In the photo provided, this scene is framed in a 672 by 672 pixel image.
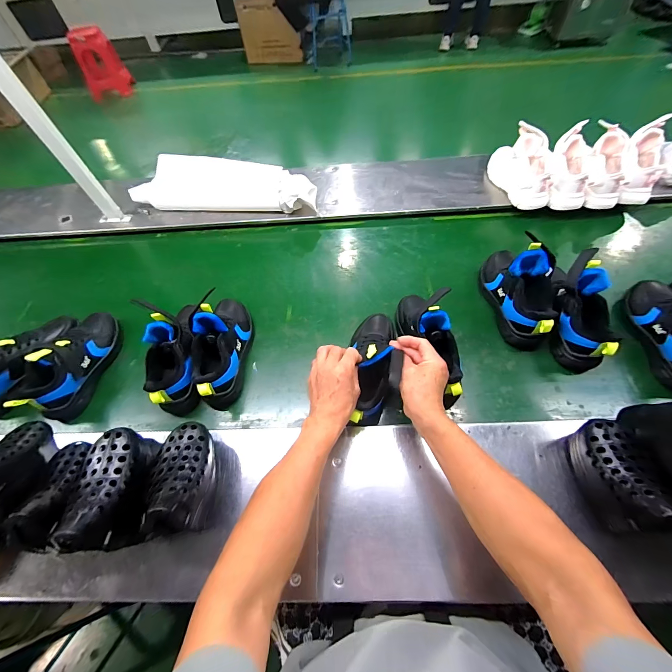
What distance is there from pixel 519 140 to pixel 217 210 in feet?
2.734

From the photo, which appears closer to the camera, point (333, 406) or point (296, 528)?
point (296, 528)

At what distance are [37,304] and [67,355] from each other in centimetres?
32.9

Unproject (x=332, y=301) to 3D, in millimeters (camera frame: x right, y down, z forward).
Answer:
(-8, -81, 711)

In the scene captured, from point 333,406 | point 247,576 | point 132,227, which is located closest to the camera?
point 247,576

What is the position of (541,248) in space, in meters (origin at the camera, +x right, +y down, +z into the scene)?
(0.395, -0.169, 0.576)

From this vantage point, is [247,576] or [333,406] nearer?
[247,576]

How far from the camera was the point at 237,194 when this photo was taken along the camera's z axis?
2.741ft

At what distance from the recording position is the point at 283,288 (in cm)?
73.1

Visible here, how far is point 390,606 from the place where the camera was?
449 mm

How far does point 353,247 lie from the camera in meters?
0.805

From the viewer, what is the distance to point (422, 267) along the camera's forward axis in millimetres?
754

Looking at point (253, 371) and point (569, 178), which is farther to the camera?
point (569, 178)

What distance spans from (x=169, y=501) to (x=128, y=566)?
0.195 meters

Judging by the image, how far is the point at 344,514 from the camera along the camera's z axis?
46.4cm

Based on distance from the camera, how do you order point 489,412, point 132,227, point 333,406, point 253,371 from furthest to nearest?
point 132,227 → point 253,371 → point 489,412 → point 333,406

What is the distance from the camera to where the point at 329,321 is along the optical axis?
67.8 cm

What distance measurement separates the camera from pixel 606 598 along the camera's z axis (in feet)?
0.865

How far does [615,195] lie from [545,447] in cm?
70.0

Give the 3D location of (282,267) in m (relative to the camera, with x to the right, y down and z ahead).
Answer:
(-0.137, -0.175, 0.768)

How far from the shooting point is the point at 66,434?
0.569 metres

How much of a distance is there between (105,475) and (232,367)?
23.9 cm

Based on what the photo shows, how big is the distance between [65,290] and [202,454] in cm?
69.1
